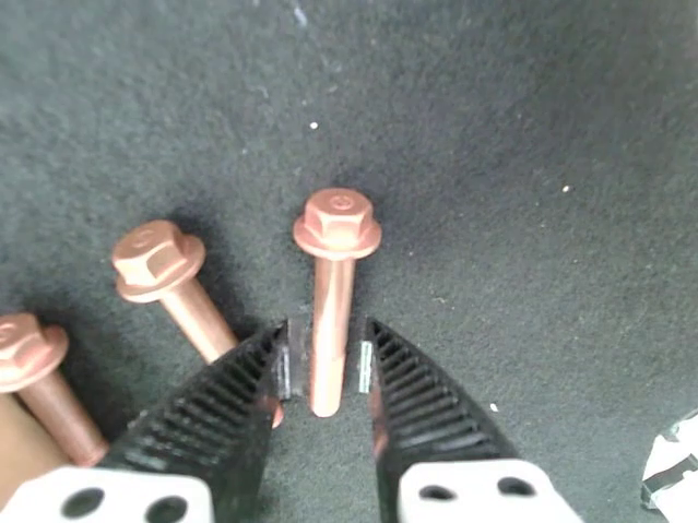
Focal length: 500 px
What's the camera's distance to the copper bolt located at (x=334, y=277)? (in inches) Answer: roughly 5.1 inches
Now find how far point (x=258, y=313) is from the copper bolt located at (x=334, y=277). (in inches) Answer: roughly 1.2 inches
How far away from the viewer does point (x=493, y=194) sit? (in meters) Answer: roughly 0.137 meters
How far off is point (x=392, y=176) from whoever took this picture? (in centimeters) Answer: roughly 12.8 centimeters
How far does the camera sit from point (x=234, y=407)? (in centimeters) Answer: roughly 9.6 centimeters
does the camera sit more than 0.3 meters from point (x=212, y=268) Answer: no
